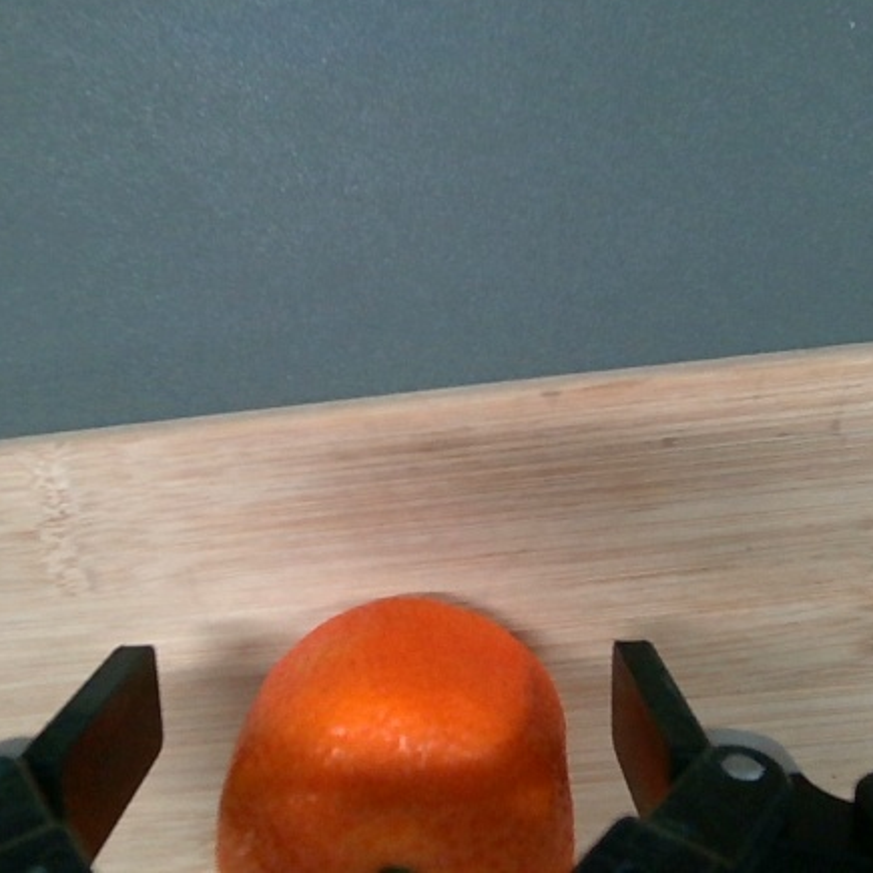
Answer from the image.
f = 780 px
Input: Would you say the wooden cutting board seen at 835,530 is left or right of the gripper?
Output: Looks like right.
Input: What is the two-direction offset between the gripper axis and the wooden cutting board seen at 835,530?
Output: It's 0.096 m right and 0.034 m up.
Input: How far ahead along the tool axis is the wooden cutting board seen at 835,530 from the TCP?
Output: 0.006 m in the pointing direction.
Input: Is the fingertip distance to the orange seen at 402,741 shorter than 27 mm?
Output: No
